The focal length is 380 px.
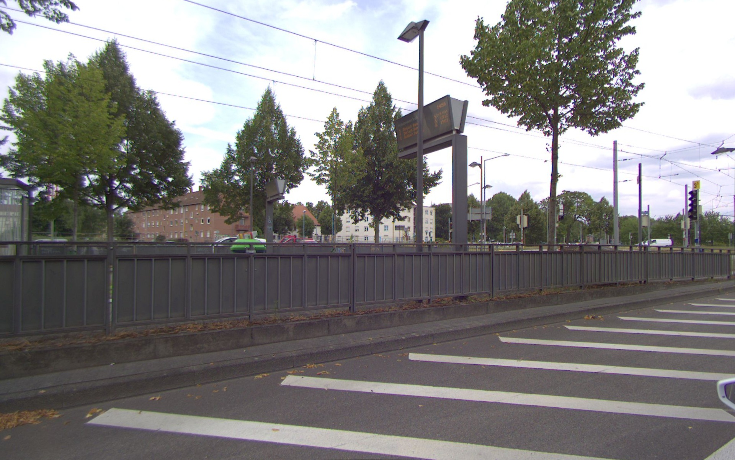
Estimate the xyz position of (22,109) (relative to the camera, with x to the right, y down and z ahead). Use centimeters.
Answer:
(-1059, -360, 1149)

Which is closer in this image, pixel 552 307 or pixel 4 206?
pixel 552 307

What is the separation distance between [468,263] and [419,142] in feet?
7.14

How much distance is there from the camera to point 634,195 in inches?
384

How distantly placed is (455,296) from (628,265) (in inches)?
224

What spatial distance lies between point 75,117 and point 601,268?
53.1 ft

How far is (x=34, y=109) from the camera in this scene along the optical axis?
41.0ft

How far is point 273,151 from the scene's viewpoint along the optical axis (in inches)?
1093

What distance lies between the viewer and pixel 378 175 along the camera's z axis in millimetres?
31981

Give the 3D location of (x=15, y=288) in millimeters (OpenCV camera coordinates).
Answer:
(-3310, 502, 3510)

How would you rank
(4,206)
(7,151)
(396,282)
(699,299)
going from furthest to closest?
(7,151), (4,206), (699,299), (396,282)

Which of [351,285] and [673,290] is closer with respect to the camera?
[351,285]

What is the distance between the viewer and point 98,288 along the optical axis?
3.87 m

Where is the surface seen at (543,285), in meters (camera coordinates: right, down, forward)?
(3.51, 1.03, 7.65)

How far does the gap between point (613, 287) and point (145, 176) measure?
955 inches

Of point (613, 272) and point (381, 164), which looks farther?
point (381, 164)

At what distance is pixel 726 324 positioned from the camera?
6341 mm

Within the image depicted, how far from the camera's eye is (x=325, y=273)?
5133mm

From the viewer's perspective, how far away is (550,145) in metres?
8.53

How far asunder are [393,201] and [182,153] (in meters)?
19.1

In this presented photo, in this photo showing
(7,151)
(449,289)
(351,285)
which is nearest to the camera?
(351,285)

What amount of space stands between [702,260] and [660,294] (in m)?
4.81

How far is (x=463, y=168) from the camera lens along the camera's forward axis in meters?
6.64
